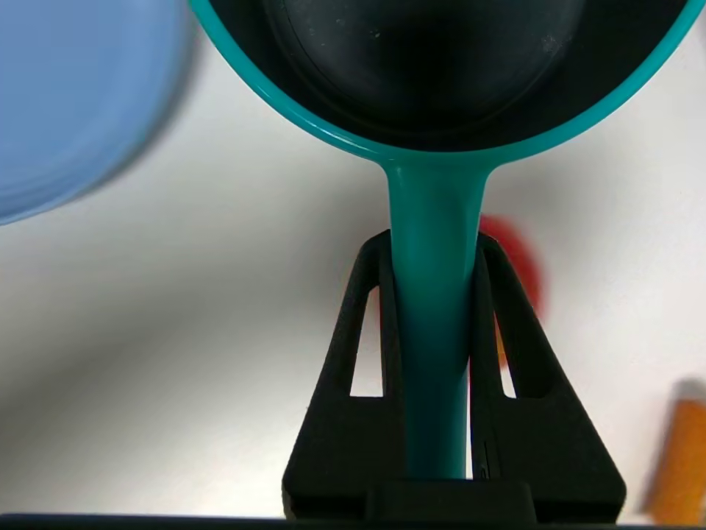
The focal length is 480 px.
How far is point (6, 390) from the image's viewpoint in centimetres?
23.2

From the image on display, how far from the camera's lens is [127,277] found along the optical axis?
241 millimetres

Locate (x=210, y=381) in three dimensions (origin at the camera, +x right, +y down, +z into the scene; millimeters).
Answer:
(-72, 59, 247)

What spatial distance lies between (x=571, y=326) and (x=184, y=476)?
231 millimetres

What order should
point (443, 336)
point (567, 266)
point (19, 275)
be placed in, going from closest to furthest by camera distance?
point (443, 336), point (19, 275), point (567, 266)

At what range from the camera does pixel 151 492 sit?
0.791ft

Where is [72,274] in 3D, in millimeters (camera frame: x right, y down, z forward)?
(-134, 4, 237)

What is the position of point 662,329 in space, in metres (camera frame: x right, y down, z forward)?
(0.199, 0.041, 0.292)

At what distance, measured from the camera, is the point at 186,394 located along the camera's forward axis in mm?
245

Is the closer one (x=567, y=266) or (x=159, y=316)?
(x=159, y=316)

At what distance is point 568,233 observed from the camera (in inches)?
11.10

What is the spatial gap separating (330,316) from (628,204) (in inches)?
7.86

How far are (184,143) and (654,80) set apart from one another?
0.289 meters

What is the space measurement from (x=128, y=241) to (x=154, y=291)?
0.027 meters

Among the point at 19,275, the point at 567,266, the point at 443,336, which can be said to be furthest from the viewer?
the point at 567,266

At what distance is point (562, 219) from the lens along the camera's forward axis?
28.1 cm

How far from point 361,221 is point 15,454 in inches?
7.87

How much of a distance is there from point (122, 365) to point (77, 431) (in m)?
0.037

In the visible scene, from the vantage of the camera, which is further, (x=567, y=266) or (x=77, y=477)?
(x=567, y=266)

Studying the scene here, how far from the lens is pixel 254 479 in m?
0.249

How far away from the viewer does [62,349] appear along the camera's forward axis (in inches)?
9.29

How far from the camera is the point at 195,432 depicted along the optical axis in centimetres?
24.5
